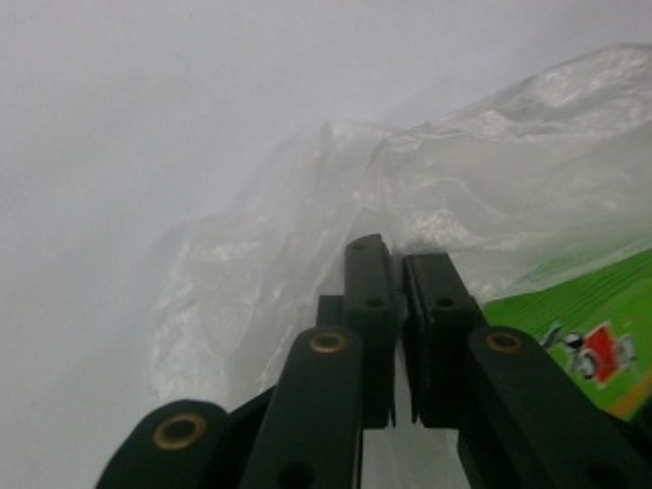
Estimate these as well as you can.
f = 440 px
the surface at 33,92 camera depth - 133 mm
range the surface at 282,141 to the surface at 60,414 - 93 mm
nearer of the surface at 60,414 and the surface at 282,141 - The surface at 60,414
the surface at 11,188 distance from lens - 118 mm
depth of the surface at 461,322 - 75 mm
the surface at 239,131 / the surface at 33,92 distance - 59 mm
